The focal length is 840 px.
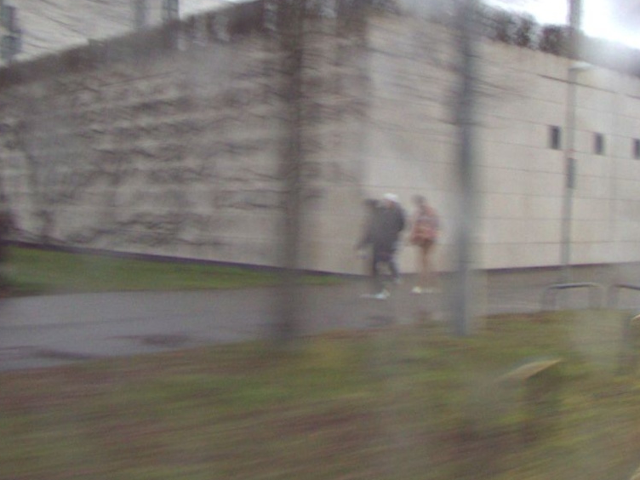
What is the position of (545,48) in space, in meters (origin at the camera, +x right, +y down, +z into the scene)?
(5.78, -4.73, 22.24)

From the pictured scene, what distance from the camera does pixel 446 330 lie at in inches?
389

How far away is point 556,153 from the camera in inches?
900

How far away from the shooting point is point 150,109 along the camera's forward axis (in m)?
23.3

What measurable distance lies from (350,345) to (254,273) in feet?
33.1

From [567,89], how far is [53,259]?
1454 cm

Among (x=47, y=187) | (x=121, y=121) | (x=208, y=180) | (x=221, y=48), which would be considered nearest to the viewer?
(x=221, y=48)

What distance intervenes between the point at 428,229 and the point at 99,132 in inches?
528

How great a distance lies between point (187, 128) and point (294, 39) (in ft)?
54.4

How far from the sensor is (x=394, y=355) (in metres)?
7.87

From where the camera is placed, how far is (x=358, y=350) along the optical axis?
26.1ft

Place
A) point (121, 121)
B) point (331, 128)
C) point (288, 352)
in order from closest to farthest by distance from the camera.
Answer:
point (288, 352) < point (331, 128) < point (121, 121)

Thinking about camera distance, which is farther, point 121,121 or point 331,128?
point 121,121

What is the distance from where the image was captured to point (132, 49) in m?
24.9

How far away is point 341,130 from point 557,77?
7.57 metres

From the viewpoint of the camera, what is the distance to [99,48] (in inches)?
1031

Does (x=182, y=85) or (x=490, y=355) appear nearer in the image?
(x=490, y=355)

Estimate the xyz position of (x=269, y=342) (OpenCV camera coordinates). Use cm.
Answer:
(-46, 87, 744)

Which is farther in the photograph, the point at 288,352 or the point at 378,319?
the point at 378,319

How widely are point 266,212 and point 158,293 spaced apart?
23.2ft

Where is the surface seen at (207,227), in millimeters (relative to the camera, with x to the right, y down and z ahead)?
(-2911, -299, 21515)

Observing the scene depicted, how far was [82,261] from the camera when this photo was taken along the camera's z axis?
21798 millimetres

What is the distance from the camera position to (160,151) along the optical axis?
75.7 feet
